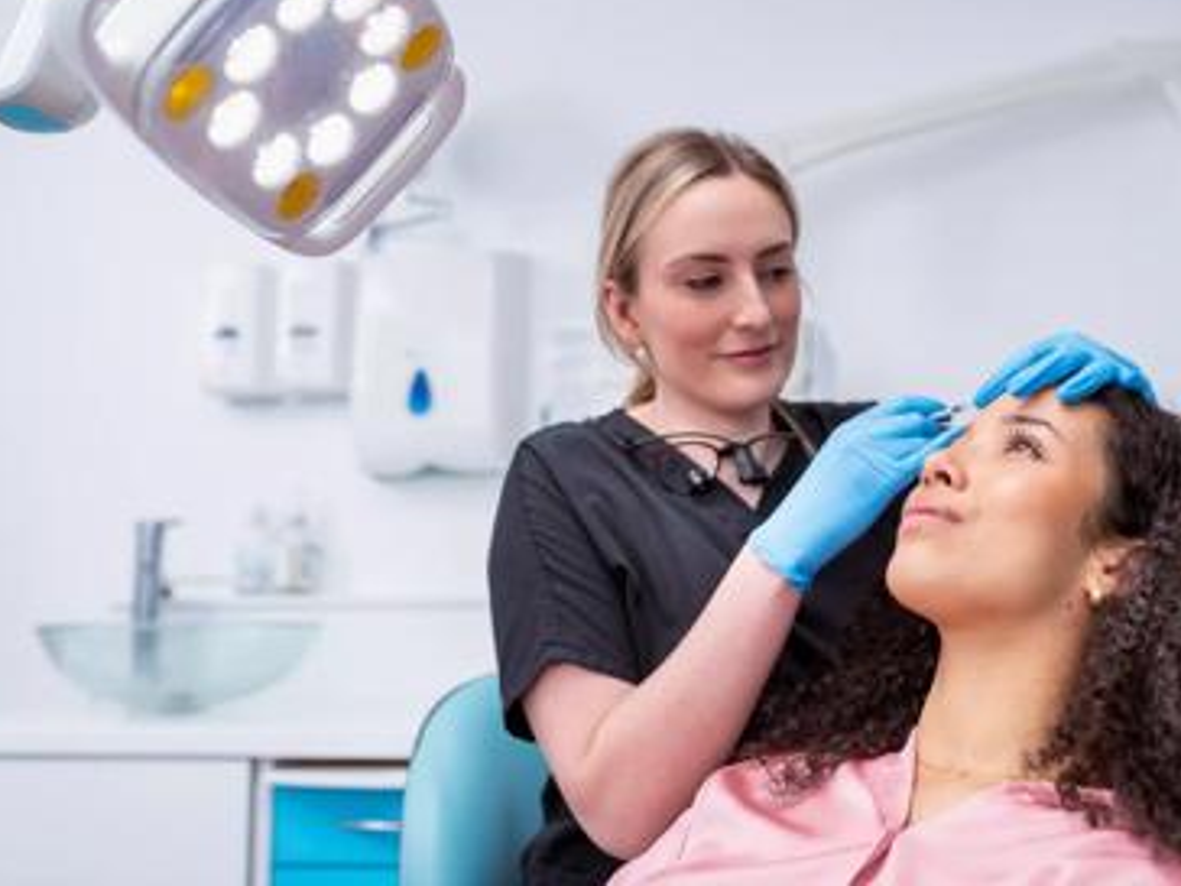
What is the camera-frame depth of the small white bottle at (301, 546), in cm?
266.1
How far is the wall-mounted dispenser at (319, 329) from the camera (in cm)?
263.5
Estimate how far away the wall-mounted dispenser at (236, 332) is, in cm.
265.6
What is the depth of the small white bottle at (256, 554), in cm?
265.6
